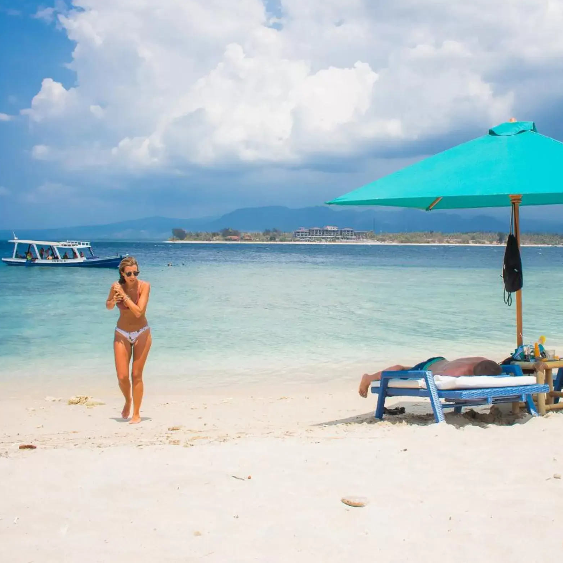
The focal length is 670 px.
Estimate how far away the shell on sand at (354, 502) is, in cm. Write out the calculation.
Edges: (341, 501), (367, 502)
Physical size: about 13.5 cm
Size in the image = sqrt((367 - 341)^2 + (502 - 501)^2) = 26 px
Depth = focal length * physical size / size in the image = 670 * 13.5 / 26 = 347.9 cm
